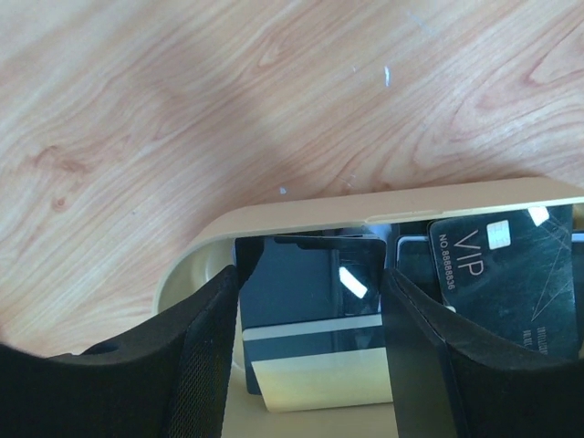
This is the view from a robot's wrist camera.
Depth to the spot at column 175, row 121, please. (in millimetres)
169 mm.
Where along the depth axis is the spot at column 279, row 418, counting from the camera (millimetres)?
183 mm.
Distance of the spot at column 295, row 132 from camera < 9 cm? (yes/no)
No.
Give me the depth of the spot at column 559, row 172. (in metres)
0.162 m.
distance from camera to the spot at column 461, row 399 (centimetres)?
6.5 cm.
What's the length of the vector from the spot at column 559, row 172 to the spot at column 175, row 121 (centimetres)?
16.6 cm.
